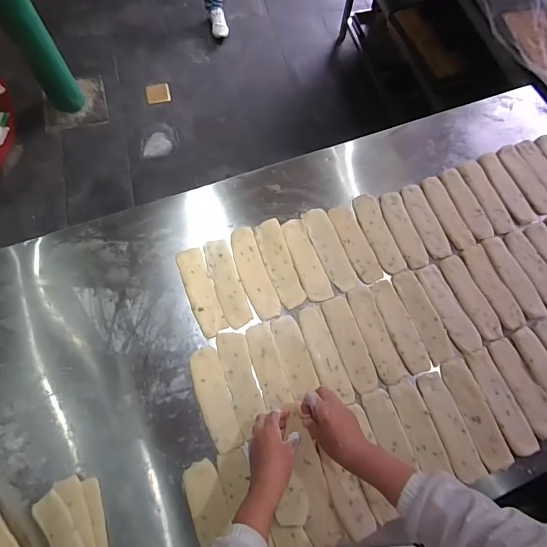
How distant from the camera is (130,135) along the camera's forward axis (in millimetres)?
1879

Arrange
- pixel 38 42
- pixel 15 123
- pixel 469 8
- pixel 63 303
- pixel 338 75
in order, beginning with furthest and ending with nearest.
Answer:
pixel 338 75 → pixel 15 123 → pixel 38 42 → pixel 469 8 → pixel 63 303

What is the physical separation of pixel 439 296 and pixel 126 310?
2.142 ft

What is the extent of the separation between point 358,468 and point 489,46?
1.32 m

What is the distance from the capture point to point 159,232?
2.663 ft

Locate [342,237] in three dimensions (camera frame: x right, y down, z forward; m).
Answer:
(0.153, -0.080, 0.826)

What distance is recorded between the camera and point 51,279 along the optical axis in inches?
29.80

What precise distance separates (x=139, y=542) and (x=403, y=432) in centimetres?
49.1

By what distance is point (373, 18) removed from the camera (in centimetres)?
209.4

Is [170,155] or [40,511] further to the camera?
[170,155]

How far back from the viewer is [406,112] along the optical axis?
1.93 metres

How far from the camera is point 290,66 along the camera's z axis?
2.13 m

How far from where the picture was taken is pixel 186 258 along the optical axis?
2.580 ft

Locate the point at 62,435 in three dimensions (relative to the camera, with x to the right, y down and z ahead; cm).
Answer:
(-38.0, 29.2, 66.9)

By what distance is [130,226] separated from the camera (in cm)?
81.5

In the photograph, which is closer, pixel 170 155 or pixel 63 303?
pixel 63 303

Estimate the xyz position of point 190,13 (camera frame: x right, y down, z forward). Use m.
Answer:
(-0.479, -1.512, 2.158)

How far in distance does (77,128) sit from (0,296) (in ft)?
4.68

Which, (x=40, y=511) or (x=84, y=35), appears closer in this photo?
(x=40, y=511)

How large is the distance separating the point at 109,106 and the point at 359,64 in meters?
1.36

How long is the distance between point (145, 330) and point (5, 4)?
1.53 m

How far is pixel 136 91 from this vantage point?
1.96 m

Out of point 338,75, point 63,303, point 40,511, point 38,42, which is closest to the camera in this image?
point 40,511
